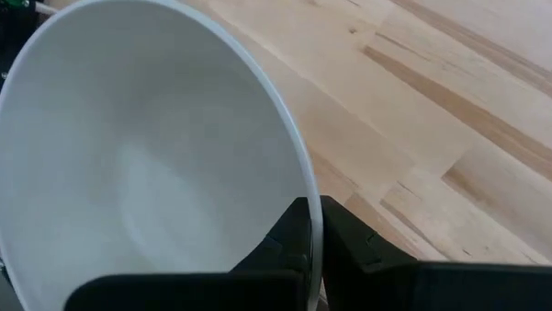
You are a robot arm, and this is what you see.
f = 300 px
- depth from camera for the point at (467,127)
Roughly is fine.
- 22 cm.
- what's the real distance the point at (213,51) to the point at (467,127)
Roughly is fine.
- roughly 20 cm
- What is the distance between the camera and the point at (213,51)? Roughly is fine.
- Close to 12 cm.
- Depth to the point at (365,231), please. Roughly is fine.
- The depth is 7 cm.
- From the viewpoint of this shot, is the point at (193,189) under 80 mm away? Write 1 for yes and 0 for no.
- 0
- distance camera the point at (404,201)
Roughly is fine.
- That's 24 cm.
